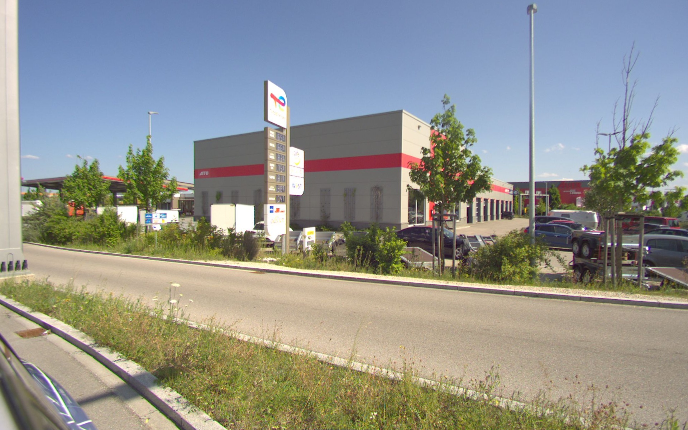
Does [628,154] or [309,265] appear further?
[309,265]

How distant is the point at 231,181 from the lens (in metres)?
36.5

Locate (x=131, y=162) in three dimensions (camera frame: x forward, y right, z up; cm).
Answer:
(1824, -1057, 255)

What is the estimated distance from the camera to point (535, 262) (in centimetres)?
1005

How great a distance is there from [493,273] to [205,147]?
35674mm

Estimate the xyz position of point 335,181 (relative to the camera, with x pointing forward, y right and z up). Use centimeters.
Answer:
(2940, -23, 260)

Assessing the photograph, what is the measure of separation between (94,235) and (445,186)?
17929 millimetres

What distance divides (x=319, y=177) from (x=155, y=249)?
1746 centimetres

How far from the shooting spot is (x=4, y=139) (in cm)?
821

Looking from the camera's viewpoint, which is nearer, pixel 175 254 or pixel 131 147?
pixel 175 254

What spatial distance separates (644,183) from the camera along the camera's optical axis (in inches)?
332

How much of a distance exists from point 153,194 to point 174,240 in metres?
4.54

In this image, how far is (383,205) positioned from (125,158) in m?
16.9

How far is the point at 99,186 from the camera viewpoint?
22681 millimetres

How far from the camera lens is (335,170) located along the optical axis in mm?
29341

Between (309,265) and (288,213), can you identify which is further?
(288,213)

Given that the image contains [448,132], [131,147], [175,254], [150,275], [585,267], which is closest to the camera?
[150,275]

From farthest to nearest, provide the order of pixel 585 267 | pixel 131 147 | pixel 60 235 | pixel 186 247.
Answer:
pixel 60 235, pixel 131 147, pixel 186 247, pixel 585 267

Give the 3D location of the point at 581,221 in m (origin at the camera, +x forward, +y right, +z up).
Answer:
(36.35, 24.73, -0.80)

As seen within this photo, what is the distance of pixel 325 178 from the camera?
2997 centimetres

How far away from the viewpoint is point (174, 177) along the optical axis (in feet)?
63.1

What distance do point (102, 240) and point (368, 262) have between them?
15923mm

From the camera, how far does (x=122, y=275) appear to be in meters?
10.2
